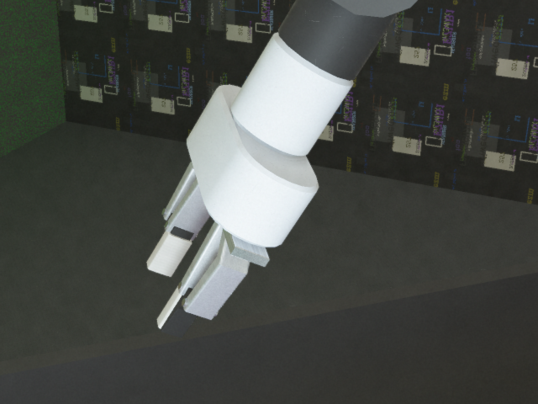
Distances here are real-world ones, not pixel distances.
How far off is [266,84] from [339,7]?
0.184 feet

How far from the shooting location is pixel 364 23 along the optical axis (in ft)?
1.529

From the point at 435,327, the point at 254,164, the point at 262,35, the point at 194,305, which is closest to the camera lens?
the point at 254,164

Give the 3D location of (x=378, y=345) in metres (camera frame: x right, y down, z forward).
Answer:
(0.108, 0.141, 0.898)

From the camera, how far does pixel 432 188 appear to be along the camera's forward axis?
3.542 meters

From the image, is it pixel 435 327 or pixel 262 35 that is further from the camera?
pixel 262 35

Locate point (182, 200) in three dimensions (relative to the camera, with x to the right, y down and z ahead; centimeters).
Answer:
(-5.3, -0.1, 56.4)

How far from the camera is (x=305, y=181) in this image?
48.5cm

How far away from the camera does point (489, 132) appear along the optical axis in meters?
3.383

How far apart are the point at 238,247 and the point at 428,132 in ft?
10.095

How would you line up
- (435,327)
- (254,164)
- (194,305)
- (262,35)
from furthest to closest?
1. (262,35)
2. (435,327)
3. (194,305)
4. (254,164)

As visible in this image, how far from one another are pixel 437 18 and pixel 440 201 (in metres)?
0.675

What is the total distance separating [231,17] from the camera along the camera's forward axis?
360.8 cm

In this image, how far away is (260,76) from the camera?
489 millimetres

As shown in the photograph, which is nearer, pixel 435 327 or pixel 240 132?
pixel 240 132

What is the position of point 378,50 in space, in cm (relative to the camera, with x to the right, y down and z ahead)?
(41.1, -56.5, 342.6)

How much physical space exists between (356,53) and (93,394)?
454 mm

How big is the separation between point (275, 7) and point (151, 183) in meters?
0.825

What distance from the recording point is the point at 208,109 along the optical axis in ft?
1.756

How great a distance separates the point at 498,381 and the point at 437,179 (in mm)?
2604

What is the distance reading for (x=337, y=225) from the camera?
3.240 m

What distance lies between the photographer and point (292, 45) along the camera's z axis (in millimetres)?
476
